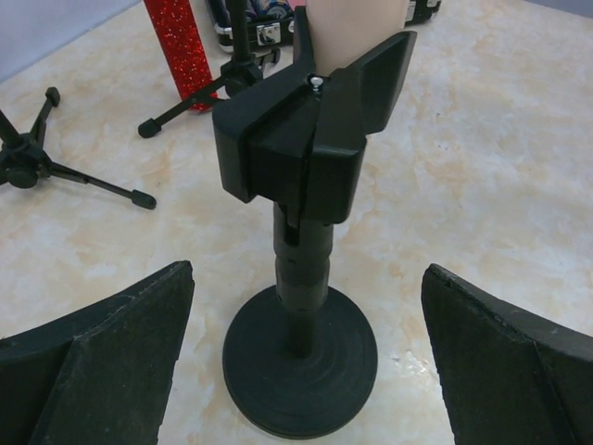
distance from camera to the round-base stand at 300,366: 26.9 centimetres.
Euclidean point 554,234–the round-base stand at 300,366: 25.5 centimetres.
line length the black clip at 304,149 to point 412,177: 31.3 centimetres.
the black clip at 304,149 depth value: 9.6 centimetres.
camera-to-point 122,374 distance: 9.6 centimetres.
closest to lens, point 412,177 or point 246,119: Point 246,119.
